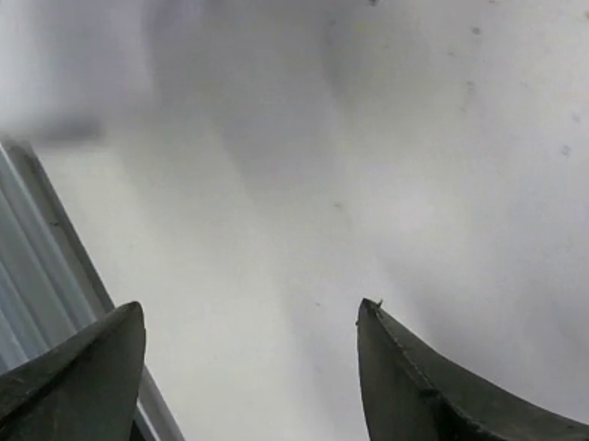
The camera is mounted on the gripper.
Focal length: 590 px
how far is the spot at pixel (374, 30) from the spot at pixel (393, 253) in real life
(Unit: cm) Looks like 8.1cm.
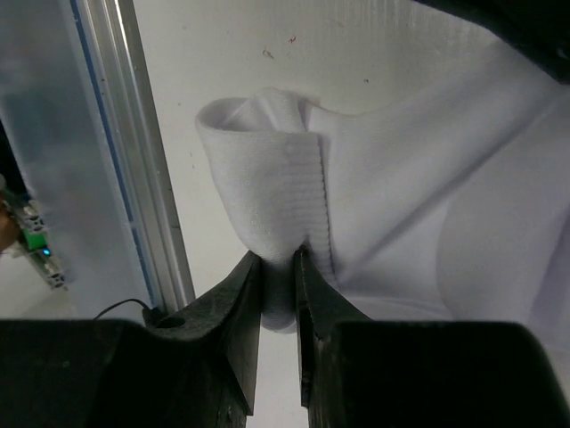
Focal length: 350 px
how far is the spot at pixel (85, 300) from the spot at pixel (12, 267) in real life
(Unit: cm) Looks like 76.6cm.
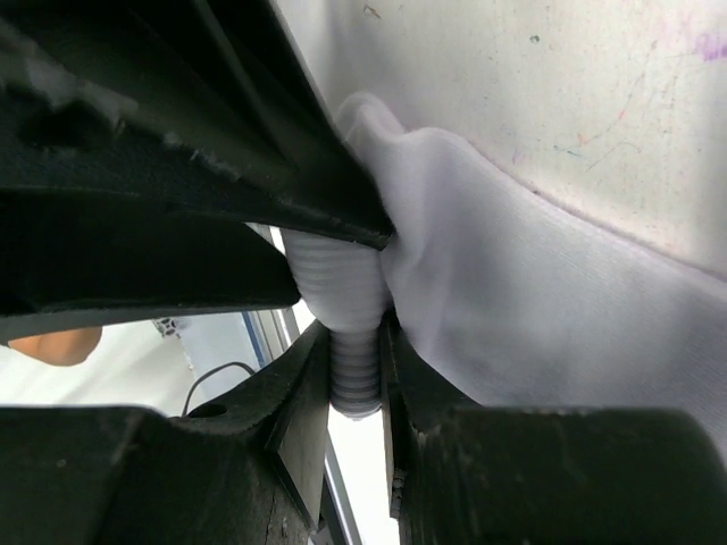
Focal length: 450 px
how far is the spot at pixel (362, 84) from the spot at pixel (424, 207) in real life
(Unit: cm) Looks like 4.0cm.
